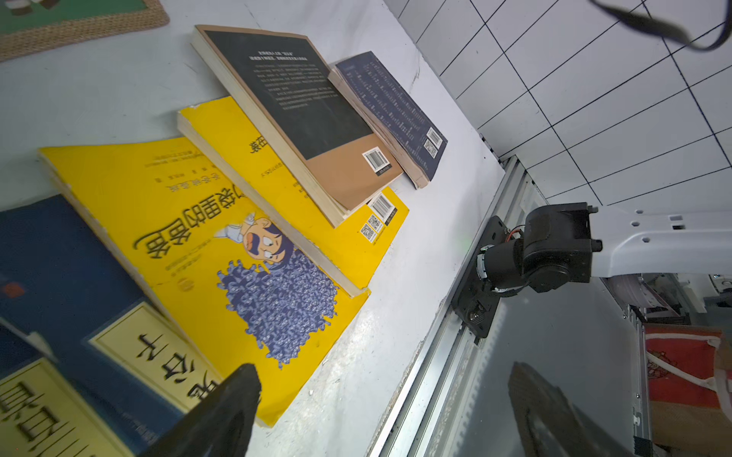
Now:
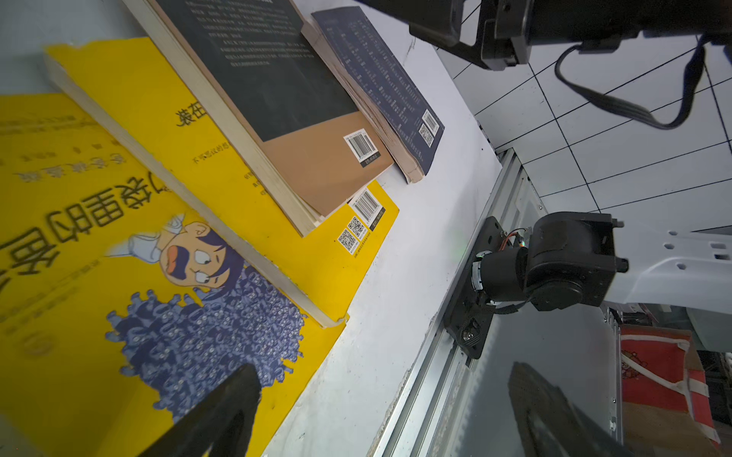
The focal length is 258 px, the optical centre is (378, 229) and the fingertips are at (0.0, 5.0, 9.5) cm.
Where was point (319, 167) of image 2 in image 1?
[344, 177]
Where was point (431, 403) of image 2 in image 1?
[443, 371]
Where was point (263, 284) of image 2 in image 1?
[307, 262]
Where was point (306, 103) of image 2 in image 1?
[334, 130]
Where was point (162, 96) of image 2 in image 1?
[240, 134]
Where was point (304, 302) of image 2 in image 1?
[337, 275]
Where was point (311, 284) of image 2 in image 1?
[341, 261]
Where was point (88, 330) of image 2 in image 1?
[208, 280]
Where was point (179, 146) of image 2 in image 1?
[252, 166]
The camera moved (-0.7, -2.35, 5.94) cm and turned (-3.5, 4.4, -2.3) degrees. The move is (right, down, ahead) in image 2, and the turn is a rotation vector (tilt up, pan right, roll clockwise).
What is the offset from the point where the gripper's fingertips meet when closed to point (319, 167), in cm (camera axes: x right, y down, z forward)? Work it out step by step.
In image 1: (344, 177)
Lens distortion: small
With the camera's turn undone = (344, 177) rotated by (3.5, -4.4, 2.3) degrees = (325, 158)
Parallax in y = 158 - 167 = -9 px, too small to triangulate
Depth: about 20.0 cm
Right of the camera: about -4.6 cm
Down from the camera: about -4.5 cm
Offset = (right, down, depth) - fingertips = (-4.6, -4.5, 20.0) - (0.0, 5.0, 9.5) = (-4.6, -9.5, 10.5) cm
Between the fingers? no
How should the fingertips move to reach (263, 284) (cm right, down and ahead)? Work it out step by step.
In image 1: (307, 262)
Lens distortion: small
With the camera's turn undone = (307, 262) rotated by (3.5, -4.4, 2.3) degrees = (285, 243)
Parallax in y = 243 - 284 = -41 px
Pixels from centre = 243 - 229 = 14 px
Depth = (focal length * move down - pixels from centre * move ahead) / parallax = (258 * (-2.35) - 14 * 5.94) / (-41) = (-606.3 - 83.16) / (-41) = -689.46 / (-41) = 16.8 cm
Right of the camera: about -7.5 cm
Down from the camera: about 3.4 cm
Offset = (right, down, depth) - fingertips = (-7.5, 3.4, 16.8) - (0.0, 5.0, 9.5) = (-7.5, -1.6, 7.3) cm
Between the fingers? no
